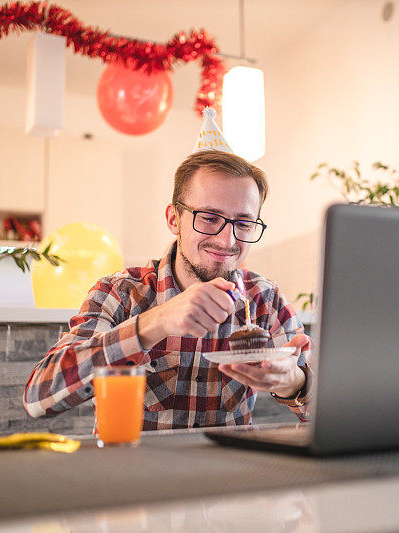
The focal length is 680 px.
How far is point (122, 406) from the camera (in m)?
0.876
